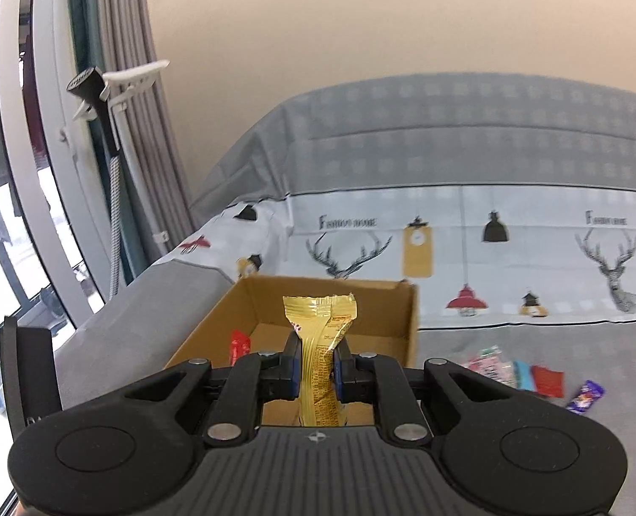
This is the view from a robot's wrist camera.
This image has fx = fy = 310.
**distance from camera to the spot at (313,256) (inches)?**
It's about 27.9 inches away.

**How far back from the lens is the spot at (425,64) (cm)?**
Close to 64.2 centimetres.

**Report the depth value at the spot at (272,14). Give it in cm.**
I'd say 70.9 centimetres.

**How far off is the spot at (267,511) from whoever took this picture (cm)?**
The depth is 3.6 centimetres.

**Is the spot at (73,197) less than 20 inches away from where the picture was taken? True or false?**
False

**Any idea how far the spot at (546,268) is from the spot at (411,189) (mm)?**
roughly 338 millimetres

